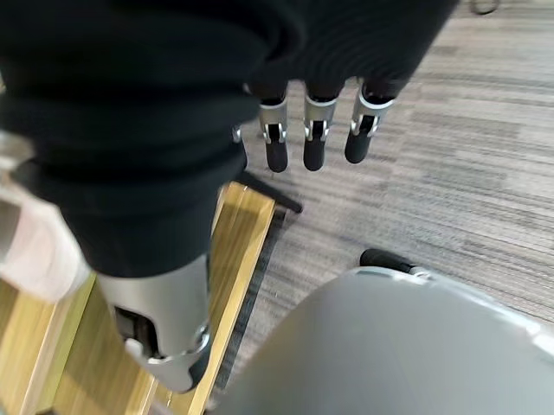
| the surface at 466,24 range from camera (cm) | 61 |
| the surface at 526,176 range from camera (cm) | 52 |
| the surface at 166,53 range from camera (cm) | 4 |
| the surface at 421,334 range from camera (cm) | 12 |
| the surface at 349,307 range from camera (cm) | 13 |
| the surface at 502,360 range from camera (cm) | 11 |
